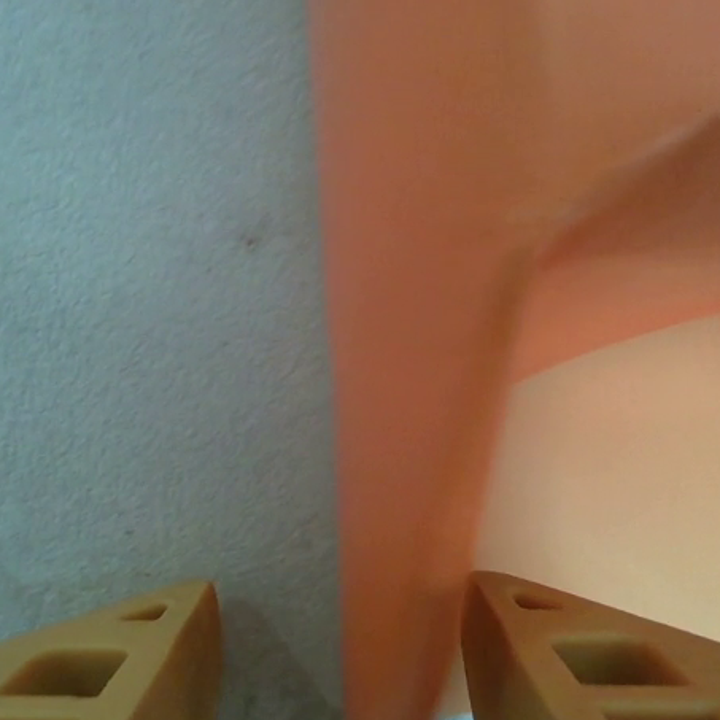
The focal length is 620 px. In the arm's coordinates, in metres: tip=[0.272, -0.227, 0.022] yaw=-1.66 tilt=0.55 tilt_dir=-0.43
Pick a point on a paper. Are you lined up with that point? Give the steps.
Paper: pixel (417, 398)
Going straight down, the gripper lands at: (328, 593)
Error right in the image ≈ 0.014 m
Error up in the image ≈ 0.031 m
Image right, in the arm's axes = (cos(yaw), sin(yaw)) = (cos(-1.66), sin(-1.66)) = (-0.089, -0.996)
Image up, in the arm's axes = (-sin(yaw), cos(yaw)) = (0.996, -0.089)
Move = error right × image right + error up × image up = 0.014 × (-0.089, -0.996) + 0.031 × (0.996, -0.089) = (0.030, -0.017) m
New position = tip + move = (0.272, -0.227) + (0.030, -0.017) = (0.302, -0.244) m
Length of the move = √(0.030² + (-0.017)²) = 0.034 m
Lined up (within 0.02 m)? 0.034 ≥ 0.02, so no
